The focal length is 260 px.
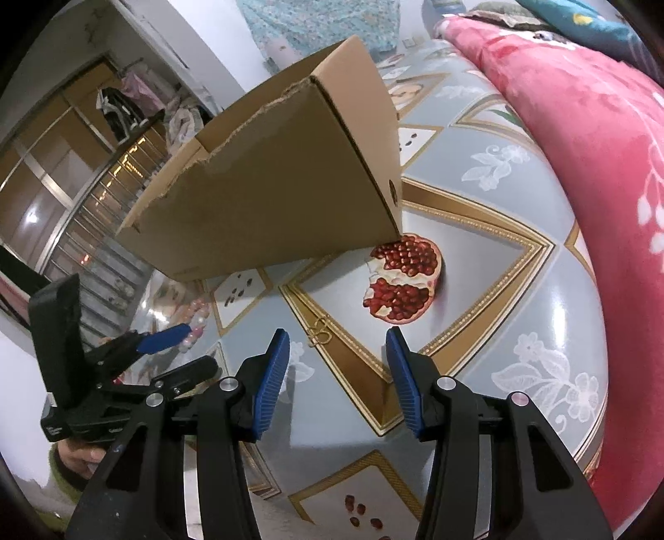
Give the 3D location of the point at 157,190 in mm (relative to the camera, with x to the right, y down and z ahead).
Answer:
(-247, -113, 268)

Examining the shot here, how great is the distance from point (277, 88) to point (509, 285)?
0.328m

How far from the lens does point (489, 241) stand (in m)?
0.124

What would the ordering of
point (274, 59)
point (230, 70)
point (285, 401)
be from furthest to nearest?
1. point (274, 59)
2. point (230, 70)
3. point (285, 401)

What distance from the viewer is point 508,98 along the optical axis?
196mm

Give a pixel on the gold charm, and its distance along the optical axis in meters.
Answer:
(318, 332), 0.155 meters

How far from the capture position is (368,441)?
0.351ft

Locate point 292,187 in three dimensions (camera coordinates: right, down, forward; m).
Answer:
(-0.026, -0.047, 0.132)

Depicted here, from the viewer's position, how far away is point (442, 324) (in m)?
0.121

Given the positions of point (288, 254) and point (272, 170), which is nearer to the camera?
point (272, 170)

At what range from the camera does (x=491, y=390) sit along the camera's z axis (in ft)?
0.293

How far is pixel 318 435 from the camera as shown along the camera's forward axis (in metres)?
0.120

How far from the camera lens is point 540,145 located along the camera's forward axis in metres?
0.150

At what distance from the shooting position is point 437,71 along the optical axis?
10.46 inches

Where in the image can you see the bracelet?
(195, 324)

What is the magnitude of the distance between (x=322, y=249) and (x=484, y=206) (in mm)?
114

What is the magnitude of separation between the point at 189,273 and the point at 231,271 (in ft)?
0.224

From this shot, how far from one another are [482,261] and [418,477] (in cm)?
11.5

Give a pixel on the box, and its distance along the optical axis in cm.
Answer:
(282, 175), 12.5 cm

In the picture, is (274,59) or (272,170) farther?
(274,59)
